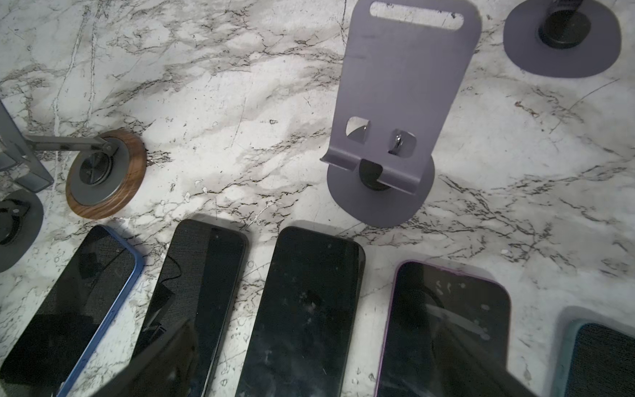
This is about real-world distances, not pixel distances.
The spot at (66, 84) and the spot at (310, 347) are 43.4 cm apart.
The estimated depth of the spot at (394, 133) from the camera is 14.0 cm.
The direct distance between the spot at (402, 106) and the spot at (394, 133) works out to 1.5 cm.
